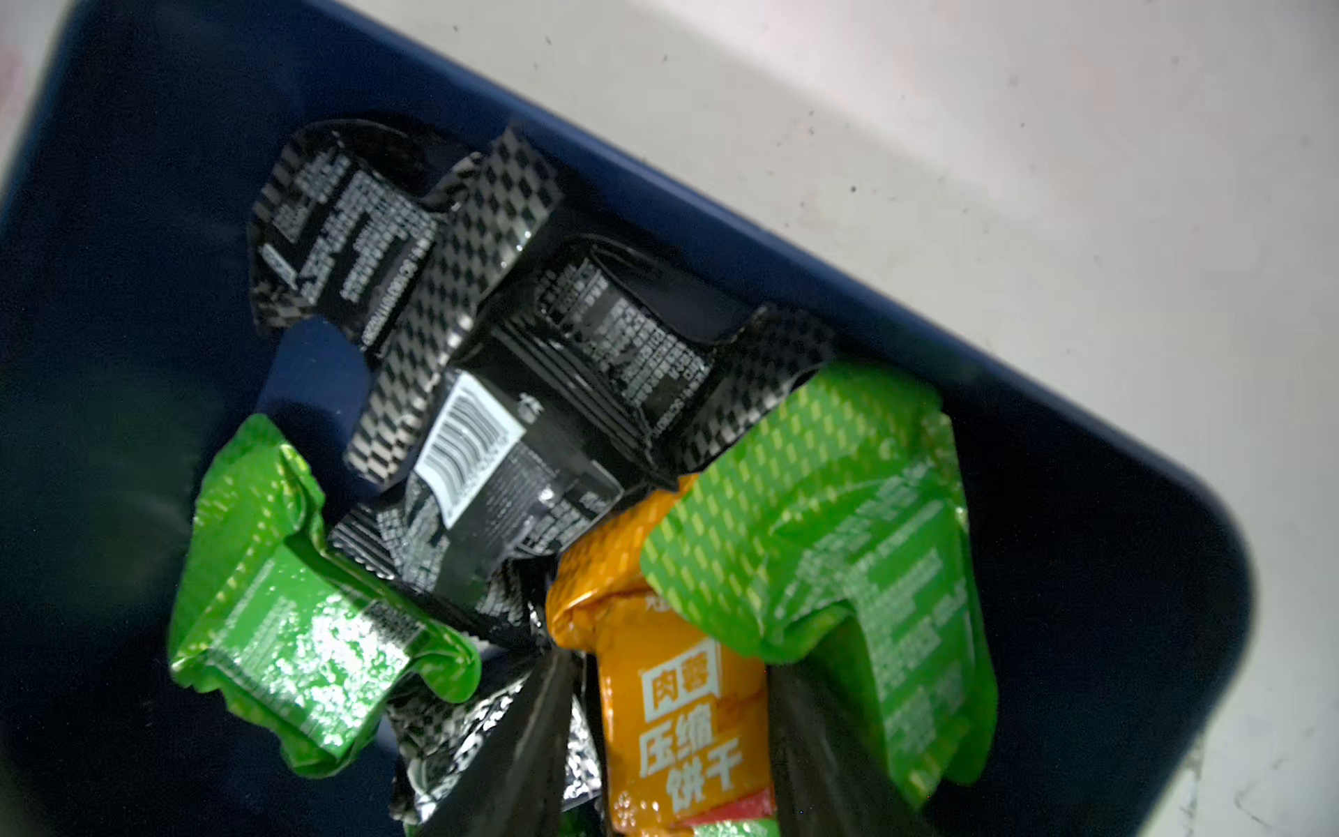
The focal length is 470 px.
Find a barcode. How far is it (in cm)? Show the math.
Location: (476, 431)
Edge pixels: (431, 430), (490, 476)
Size in pixels = sqrt((490 - 431)^2 + (476 - 430)^2) = 75 px
Actual size ≈ 1.5 cm
Depth = focal length * actual size / size in pixels = 470 * 1.5 / 75 = 9.4 cm
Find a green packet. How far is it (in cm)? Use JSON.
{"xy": [290, 632], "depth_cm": 11.2}
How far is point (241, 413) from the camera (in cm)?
12.5
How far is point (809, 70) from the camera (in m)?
0.117
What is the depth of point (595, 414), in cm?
8.9
